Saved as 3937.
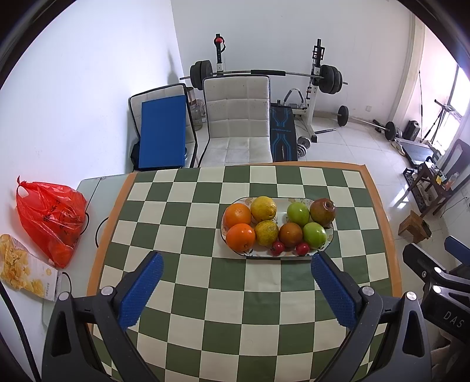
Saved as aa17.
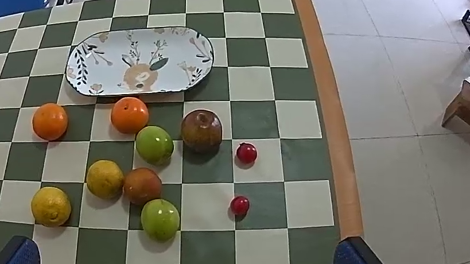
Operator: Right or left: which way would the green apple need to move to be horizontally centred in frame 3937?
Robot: left
